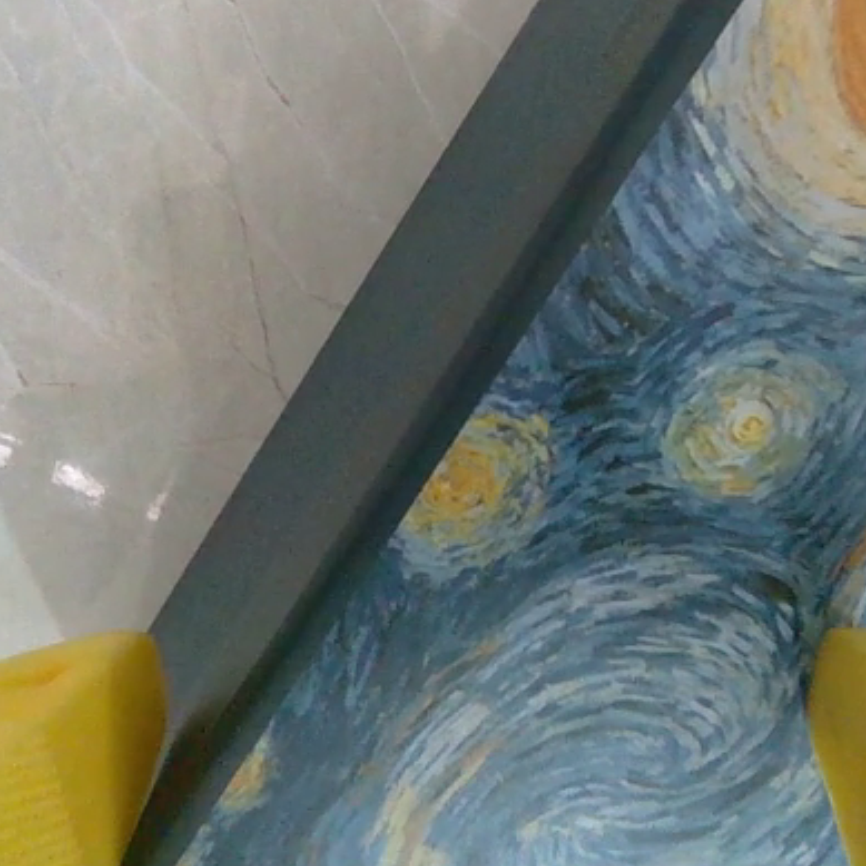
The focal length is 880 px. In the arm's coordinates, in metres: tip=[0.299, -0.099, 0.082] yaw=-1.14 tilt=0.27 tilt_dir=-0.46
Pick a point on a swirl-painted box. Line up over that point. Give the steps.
Swirl-painted box: pixel (778, 321)
Going straight down, the gripper lands at: (489, 676)
Error right in the picture ~ 0.026 m
Error up in the picture ~ 0.040 m
Picture right, in the arm's axes = (cos(yaw), sin(yaw)) = (cos(-1.14), sin(-1.14)) = (0.418, -0.909)
Picture up, in the arm's axes = (-sin(yaw), cos(yaw)) = (0.909, 0.418)
Move = error right * picture right + error up * picture up = 0.026 * (0.418, -0.909) + 0.040 * (0.909, 0.418) = (0.047, -0.007) m
New position = tip + move = (0.299, -0.099) + (0.047, -0.007) = (0.346, -0.106) m
Distance to move = sqrt(0.047**2 + (-0.007)**2) = 0.048 m
Lined up before the move (within 0.02 m)? 0.048 >= 0.02, so no
